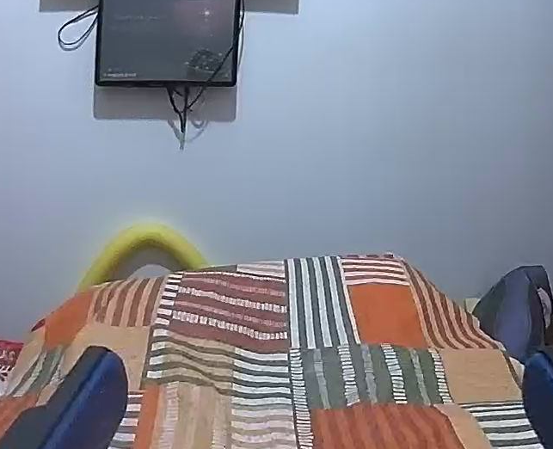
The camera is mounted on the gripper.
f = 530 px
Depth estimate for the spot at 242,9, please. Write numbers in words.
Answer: Four feet
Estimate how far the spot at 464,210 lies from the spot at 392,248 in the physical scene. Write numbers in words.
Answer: One foot
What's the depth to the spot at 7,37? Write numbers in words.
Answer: Four feet
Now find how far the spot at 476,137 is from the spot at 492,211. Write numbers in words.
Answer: One foot
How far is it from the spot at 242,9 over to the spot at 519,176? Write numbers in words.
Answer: Four feet
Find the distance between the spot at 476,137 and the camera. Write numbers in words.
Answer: Five feet
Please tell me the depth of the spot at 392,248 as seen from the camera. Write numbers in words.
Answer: Six feet
